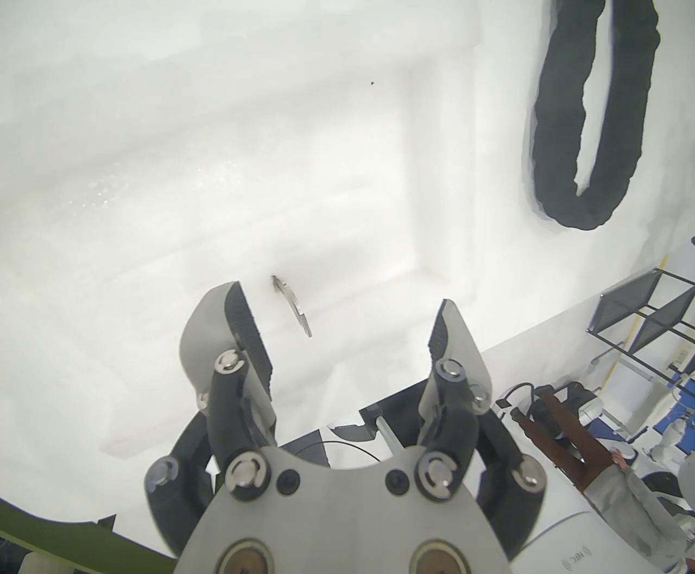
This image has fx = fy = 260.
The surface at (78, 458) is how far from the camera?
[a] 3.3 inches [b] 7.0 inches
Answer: b
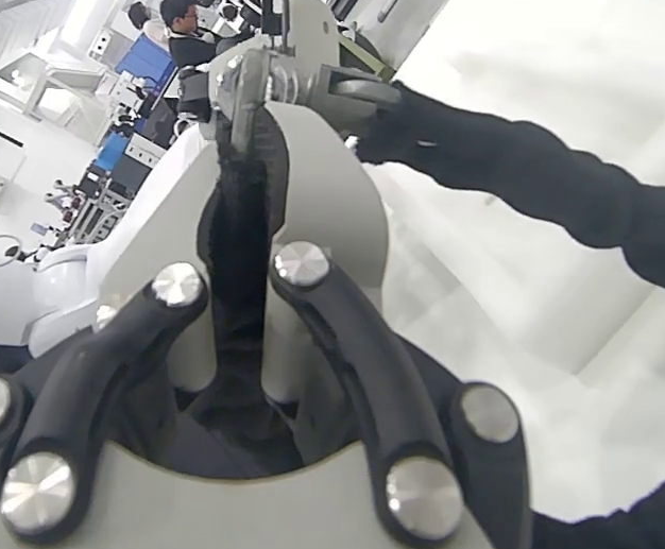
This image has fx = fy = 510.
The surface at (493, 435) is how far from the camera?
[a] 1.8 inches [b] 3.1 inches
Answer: b
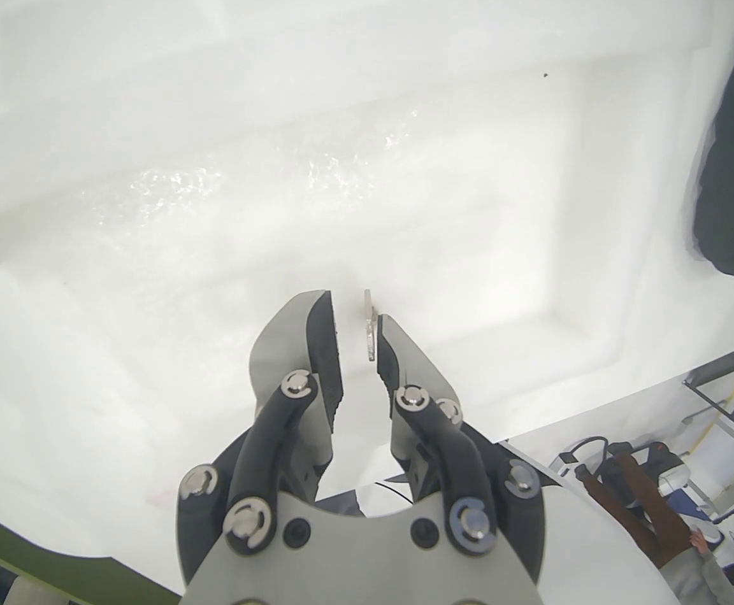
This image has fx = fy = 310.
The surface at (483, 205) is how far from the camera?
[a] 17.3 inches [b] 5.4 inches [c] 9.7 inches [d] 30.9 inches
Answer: b
